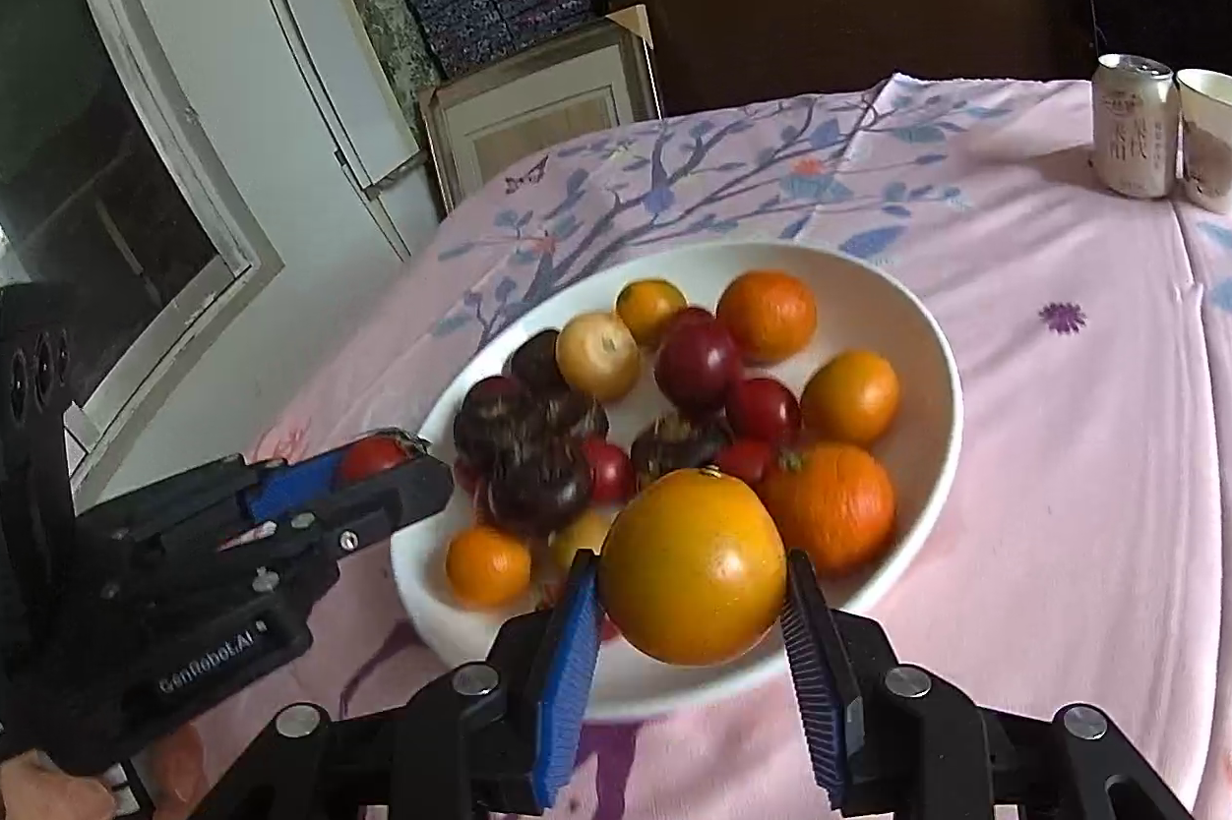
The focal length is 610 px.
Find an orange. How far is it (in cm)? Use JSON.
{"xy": [692, 578], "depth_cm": 10.7}
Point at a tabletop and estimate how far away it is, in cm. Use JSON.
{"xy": [1132, 433], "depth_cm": 20.8}
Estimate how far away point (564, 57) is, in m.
1.13
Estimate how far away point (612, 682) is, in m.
0.19
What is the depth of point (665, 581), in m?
0.11
